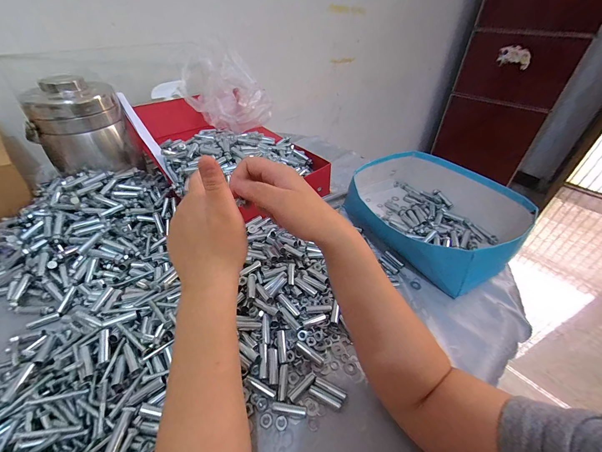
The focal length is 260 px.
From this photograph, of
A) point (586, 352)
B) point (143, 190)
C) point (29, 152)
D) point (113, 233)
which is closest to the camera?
point (113, 233)

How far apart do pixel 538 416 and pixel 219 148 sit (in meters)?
0.564

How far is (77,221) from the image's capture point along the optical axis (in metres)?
0.455

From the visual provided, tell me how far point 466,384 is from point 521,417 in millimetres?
41

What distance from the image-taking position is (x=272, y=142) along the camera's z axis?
0.640 m

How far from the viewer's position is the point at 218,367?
199mm

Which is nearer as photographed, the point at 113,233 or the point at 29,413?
the point at 29,413

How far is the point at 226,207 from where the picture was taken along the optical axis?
21.0 cm

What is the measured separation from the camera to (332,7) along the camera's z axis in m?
0.982

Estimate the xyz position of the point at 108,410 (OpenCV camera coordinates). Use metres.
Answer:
(-0.209, 0.200, 0.283)

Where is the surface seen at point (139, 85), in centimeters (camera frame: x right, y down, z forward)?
(-40.1, -35.0, 65.2)

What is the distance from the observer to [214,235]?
0.209m

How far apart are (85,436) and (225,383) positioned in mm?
206

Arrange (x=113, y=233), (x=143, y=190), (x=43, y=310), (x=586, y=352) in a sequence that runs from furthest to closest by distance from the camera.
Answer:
(x=586, y=352) → (x=143, y=190) → (x=113, y=233) → (x=43, y=310)

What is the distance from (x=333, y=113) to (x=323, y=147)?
1.675 feet

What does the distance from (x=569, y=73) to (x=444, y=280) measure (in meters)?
1.663

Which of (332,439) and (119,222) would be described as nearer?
(332,439)

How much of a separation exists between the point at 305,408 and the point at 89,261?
15.76 inches

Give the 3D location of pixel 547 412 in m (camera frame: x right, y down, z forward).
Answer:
(0.194, 0.147, 0.207)

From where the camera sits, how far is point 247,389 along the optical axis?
30.8cm

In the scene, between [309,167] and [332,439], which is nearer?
[332,439]

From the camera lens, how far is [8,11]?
492 mm

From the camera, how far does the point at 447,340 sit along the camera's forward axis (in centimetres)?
36.5
